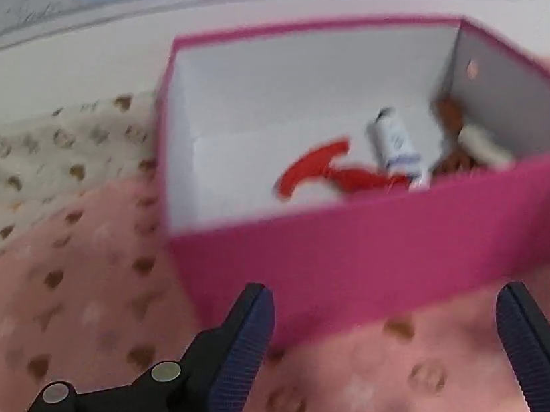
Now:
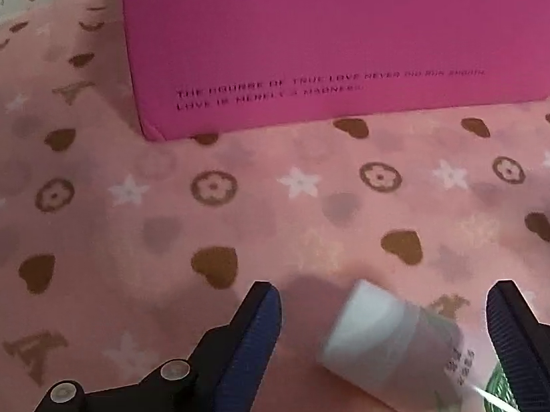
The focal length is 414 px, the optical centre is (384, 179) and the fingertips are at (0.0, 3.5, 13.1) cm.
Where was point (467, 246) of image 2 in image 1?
out of view
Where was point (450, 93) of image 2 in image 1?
[488, 271]
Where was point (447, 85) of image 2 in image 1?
[483, 271]
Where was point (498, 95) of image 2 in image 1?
[534, 259]
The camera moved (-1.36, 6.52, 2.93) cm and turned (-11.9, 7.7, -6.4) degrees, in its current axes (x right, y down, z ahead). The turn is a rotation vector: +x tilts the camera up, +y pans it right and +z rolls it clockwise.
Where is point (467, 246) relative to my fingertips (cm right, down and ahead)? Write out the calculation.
Same point in image 1: out of view, so can't triangulate
Depth by eye ~ 18.2 cm
Right of the camera = (x - centre x) * depth / focal length = (467 - 384) * 18.2 / 414 = 3.6 cm
Down from the camera = (y - centre y) * depth / focal length = (246 - 179) * 18.2 / 414 = 2.9 cm
From the fingertips = (right, down, depth) - fingertips = (3.6, 2.9, 18.2) - (0.0, 3.5, 13.1) = (3.6, -0.6, 5.1) cm
Between the fingers? no
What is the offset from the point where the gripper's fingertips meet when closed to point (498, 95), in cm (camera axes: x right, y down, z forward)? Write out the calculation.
Same point in image 1: (534, 259)
Lens distortion: too large to triangulate
Depth by eye ~ 26.2 cm
Right of the camera ~ 7.6 cm
Down from the camera ~ -5.6 cm
From the fingertips = (right, down, depth) - fingertips = (7.6, -5.6, 26.2) - (0.0, 3.5, 13.1) = (7.6, -9.1, 13.1) cm
Between the fingers? no
